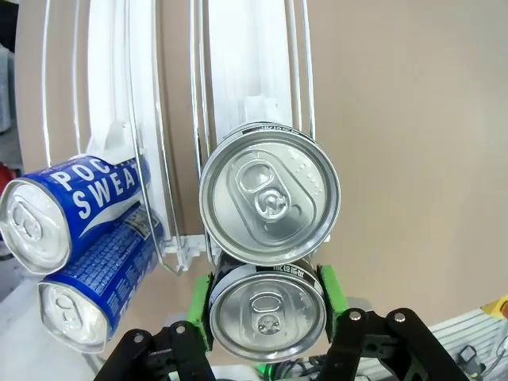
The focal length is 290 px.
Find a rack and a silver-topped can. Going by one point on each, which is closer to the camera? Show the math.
Rack: at (238, 71), depth ≈ 22.0 cm
Silver-topped can: at (269, 316), depth ≈ 12.3 cm
Compare the depths: 12.3 < 22.0
Closer: silver-topped can
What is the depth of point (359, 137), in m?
0.246
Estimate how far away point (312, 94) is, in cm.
23.3
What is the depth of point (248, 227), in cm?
11.3
